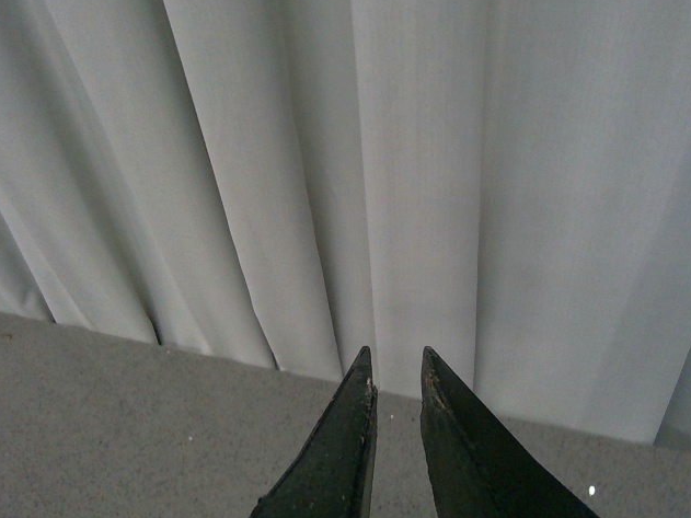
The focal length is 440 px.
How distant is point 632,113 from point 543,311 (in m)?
0.17

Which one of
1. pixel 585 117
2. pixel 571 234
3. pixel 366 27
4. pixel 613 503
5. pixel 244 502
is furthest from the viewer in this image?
pixel 244 502

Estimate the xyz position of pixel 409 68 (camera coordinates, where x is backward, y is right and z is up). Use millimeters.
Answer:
(-260, 38, 114)

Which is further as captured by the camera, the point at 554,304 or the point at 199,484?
the point at 199,484

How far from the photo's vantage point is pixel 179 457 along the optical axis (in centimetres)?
44.3

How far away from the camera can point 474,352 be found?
415 millimetres

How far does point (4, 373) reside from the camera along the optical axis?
57.9 cm

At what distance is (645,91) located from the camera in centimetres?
24.5

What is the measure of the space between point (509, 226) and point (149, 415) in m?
0.43

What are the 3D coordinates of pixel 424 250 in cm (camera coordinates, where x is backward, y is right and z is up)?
(-34.1, 6.1, 0.7)

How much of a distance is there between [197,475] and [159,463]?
0.05 meters

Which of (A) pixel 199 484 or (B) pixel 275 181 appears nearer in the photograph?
(B) pixel 275 181

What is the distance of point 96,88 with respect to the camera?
1.149 ft

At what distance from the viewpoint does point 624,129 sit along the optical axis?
0.857ft

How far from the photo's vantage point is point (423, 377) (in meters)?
0.09

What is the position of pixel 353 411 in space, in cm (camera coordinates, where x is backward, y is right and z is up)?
(-7.7, 0.1, -2.7)

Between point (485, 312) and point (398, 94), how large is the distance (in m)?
0.22

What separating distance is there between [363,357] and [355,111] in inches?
9.29

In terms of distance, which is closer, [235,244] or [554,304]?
[554,304]

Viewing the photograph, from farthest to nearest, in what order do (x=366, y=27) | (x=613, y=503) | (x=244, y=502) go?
(x=244, y=502) → (x=613, y=503) → (x=366, y=27)

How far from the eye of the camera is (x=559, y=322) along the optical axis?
36.3 centimetres

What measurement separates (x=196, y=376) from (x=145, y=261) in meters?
0.15

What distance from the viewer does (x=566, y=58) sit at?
10.41 inches
